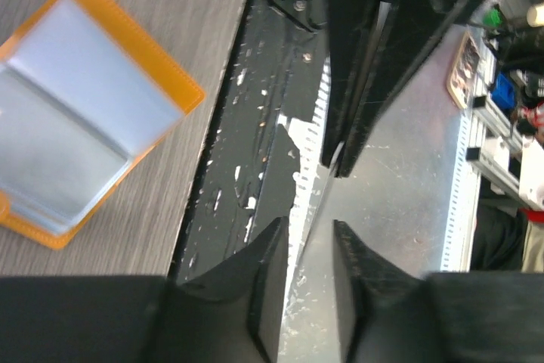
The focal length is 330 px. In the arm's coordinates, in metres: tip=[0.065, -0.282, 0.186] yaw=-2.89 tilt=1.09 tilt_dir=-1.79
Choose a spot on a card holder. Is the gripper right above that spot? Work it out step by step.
Card holder: at (94, 92)
Going straight down, the gripper lands at: (177, 211)
Gap right in the picture: about -0.065 m
Gap up in the picture: about 0.085 m
Picture right, in the arm's axes = (cos(yaw), sin(yaw)) = (cos(-2.89), sin(-2.89)) = (-0.969, -0.249)
Picture up, in the arm's axes = (-sin(yaw), cos(yaw)) = (0.249, -0.969)
Move = gap right * picture right + gap up * picture up = -0.065 * (-0.969, -0.249) + 0.085 * (0.249, -0.969) = (0.084, -0.066) m
New position = tip + move = (0.065, -0.282) + (0.084, -0.066) = (0.149, -0.348) m
Distance to move = sqrt(0.084^2 + (-0.066)^2) = 0.107 m
Lined up (within 0.02 m)? 0.107 >= 0.02, so no
